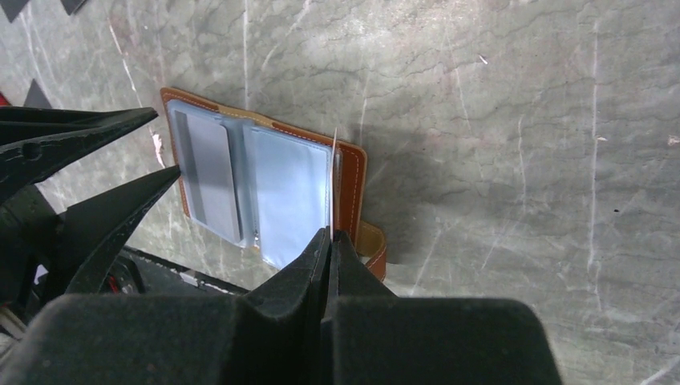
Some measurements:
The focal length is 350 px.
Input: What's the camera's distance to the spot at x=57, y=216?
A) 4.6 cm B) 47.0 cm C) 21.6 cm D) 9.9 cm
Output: C
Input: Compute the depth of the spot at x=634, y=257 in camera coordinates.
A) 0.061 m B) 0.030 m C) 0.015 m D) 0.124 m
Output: D
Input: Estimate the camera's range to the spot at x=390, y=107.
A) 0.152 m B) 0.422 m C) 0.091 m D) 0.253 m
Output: A
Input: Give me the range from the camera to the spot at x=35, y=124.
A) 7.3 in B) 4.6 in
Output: A
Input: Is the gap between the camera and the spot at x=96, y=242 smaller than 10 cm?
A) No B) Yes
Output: A
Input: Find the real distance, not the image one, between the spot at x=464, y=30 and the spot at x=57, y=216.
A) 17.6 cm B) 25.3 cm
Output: B
